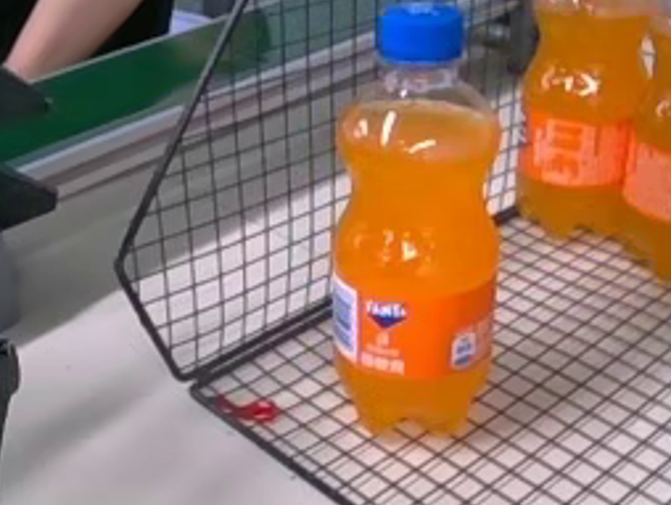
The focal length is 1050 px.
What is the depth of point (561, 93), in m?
0.485
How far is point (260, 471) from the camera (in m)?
0.396
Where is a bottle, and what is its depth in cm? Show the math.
Pixel: (418, 141)
Endpoints: (412, 422), (421, 7)
Apparent span = √((421 − 412)² + (422 − 7)²) = 415 px
True span ≈ 15.0 cm
Distance from the camera = focal length × true span / apparent span = 1050 × 15.0 / 415 = 38.0 cm
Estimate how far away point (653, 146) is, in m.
0.460
